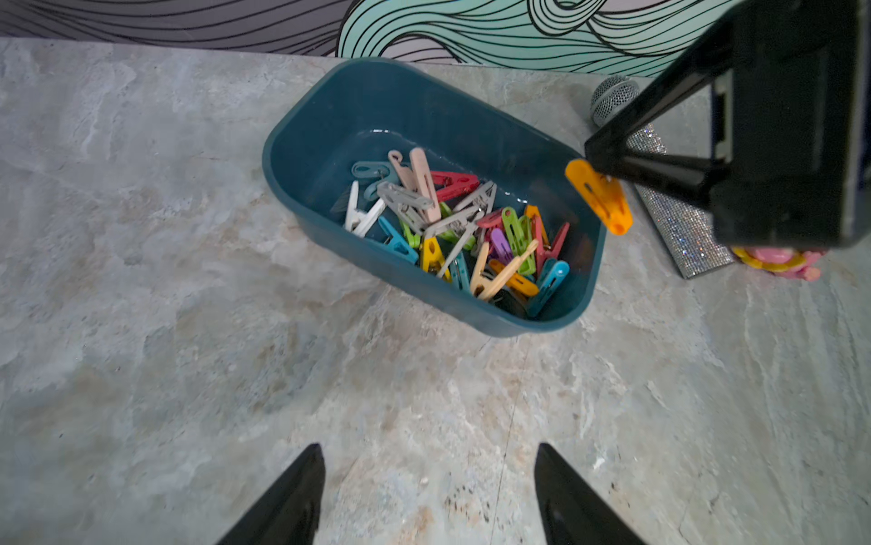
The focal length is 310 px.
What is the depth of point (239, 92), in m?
0.302
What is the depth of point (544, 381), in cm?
24.3
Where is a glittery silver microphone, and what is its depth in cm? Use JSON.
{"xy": [685, 224], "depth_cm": 29.7}
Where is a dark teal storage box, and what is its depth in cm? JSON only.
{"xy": [376, 106], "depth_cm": 28.3}
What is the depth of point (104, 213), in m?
0.235
